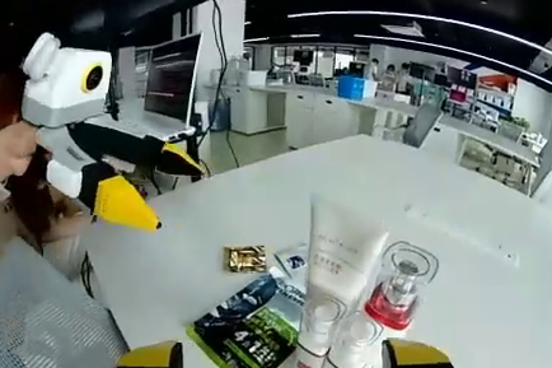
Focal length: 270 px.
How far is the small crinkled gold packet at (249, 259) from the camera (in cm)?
42.1
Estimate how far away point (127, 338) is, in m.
0.267
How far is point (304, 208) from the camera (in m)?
0.550
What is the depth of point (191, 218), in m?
0.503
